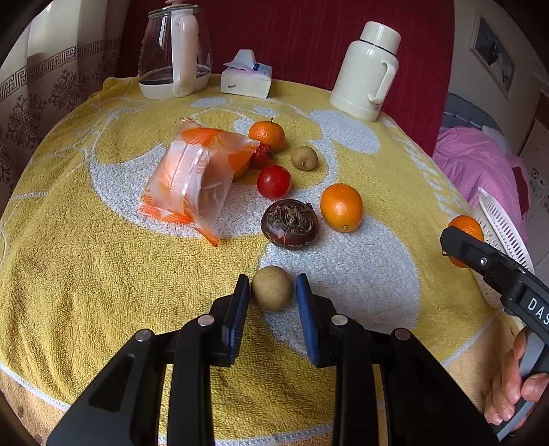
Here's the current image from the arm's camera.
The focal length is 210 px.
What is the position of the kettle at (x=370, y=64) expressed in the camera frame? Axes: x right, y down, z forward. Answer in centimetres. (20.1, -33.2, 30.1)
